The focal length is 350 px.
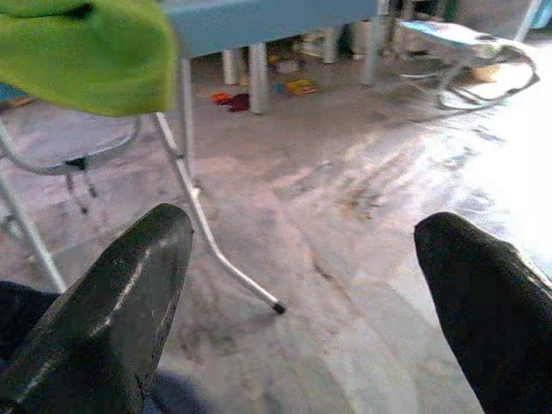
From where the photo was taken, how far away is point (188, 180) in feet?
2.658

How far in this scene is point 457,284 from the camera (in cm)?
8.0

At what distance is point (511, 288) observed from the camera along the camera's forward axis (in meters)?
0.065

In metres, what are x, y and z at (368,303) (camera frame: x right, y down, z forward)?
(0.241, 0.257, 0.910)

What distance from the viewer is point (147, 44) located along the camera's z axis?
238mm

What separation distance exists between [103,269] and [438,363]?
910mm

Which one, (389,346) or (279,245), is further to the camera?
(279,245)

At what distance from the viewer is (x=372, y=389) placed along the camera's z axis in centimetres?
77.0

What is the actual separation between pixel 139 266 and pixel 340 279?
3.081 ft

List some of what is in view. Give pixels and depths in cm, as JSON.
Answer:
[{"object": "white table leg", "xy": [202, 215], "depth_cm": 83.3}]

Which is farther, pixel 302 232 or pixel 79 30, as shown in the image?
pixel 302 232

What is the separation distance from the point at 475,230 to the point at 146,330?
77 mm

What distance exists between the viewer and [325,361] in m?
0.813

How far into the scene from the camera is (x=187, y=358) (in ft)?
2.724

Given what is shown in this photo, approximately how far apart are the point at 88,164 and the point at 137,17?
0.590 m

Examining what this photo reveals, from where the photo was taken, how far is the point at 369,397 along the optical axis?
0.760m

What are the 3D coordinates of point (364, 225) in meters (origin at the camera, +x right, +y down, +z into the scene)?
(0.282, 0.067, 1.120)
